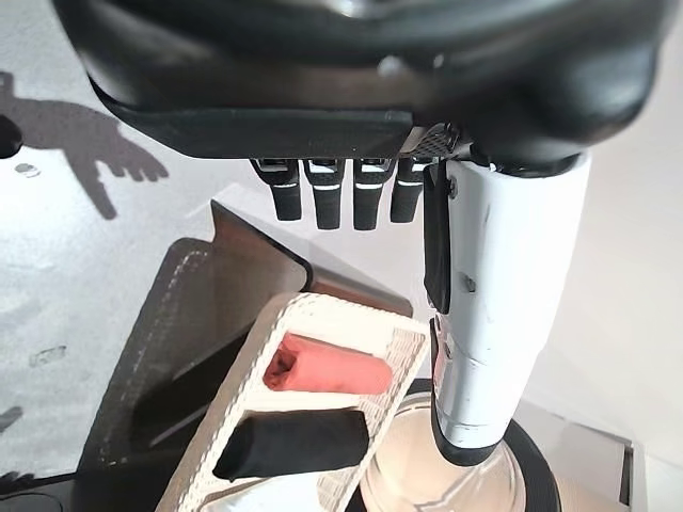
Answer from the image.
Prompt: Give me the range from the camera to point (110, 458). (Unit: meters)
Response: Approx. 0.40 m

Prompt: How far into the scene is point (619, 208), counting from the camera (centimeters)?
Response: Approx. 111 cm

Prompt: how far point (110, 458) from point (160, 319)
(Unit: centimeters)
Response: Approx. 16 cm

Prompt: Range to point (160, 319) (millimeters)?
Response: Approx. 435 mm

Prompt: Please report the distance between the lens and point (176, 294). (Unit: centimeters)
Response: Approx. 45 cm

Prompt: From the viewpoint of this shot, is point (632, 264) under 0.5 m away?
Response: No

